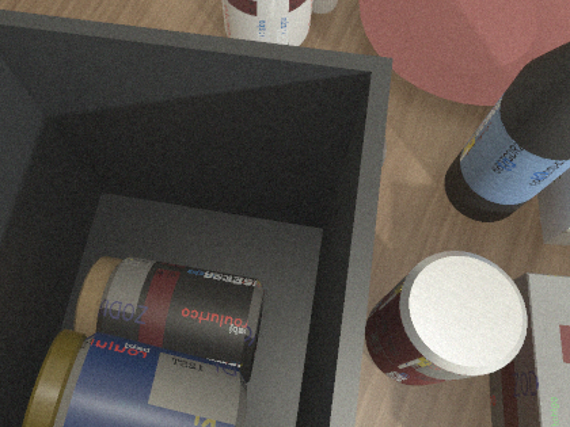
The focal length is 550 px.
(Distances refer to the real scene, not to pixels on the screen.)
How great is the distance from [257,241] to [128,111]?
16.8 centimetres

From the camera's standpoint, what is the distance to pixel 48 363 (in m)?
0.277

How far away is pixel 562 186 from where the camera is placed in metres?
0.422

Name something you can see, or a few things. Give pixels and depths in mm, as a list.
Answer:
- plate (471, 7): 518 mm
- jar (136, 418): 276 mm

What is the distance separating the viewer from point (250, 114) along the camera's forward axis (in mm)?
288

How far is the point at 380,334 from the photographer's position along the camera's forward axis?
1.183ft

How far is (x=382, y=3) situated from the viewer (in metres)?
0.507

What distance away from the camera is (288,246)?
1.434 feet

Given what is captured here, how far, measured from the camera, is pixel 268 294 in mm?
424

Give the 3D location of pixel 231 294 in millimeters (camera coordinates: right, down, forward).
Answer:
(-35, 52, 353)

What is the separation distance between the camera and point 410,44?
499 mm

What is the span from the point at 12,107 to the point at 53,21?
6.9 cm

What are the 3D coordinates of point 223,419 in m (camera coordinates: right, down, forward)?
(-0.032, 0.106, 0.288)
